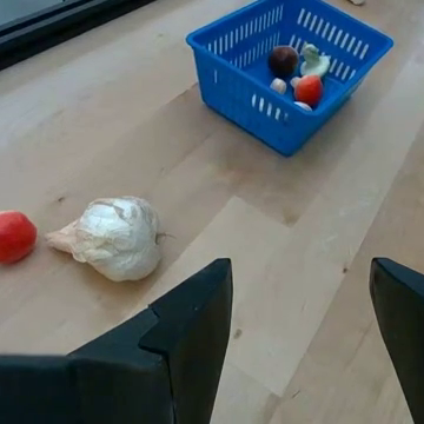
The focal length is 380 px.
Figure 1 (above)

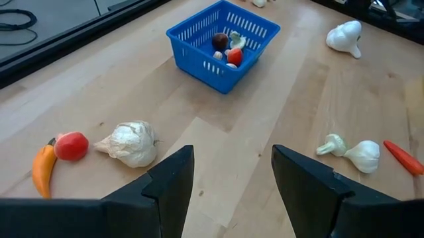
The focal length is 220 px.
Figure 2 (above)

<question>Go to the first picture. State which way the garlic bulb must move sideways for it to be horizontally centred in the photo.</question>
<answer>right</answer>
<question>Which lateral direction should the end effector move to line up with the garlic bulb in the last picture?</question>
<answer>left</answer>
